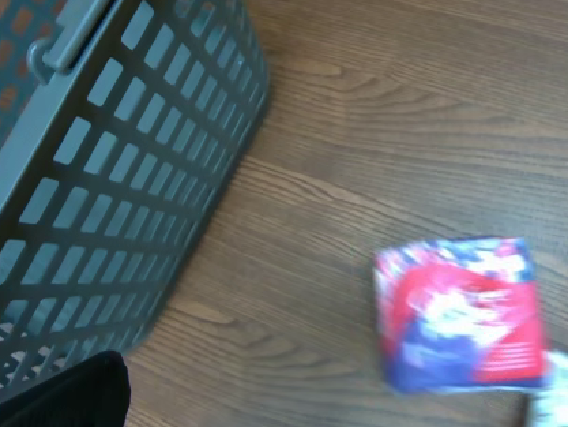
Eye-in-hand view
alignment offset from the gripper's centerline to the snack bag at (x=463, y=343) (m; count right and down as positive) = (0.090, 0.170)
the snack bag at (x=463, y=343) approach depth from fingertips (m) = 0.203
